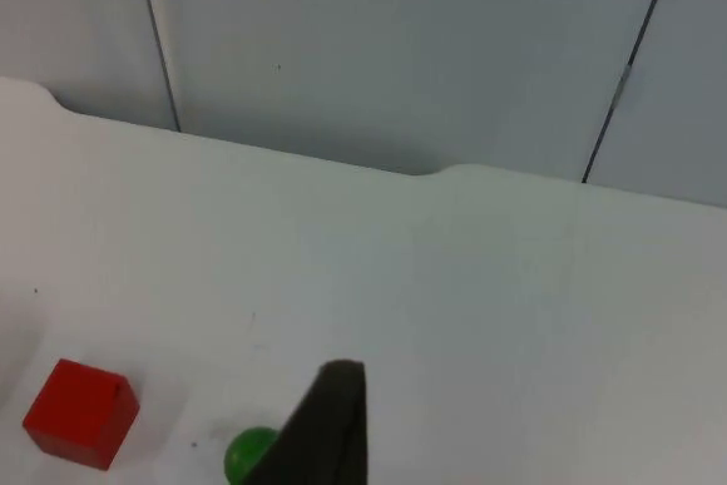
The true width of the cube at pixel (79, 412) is 6.4 cm.
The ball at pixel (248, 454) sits 50.0 cm from the camera.
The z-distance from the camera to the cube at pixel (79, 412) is 49.8 cm.
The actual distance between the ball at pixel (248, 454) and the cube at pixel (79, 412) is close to 11.2 cm.
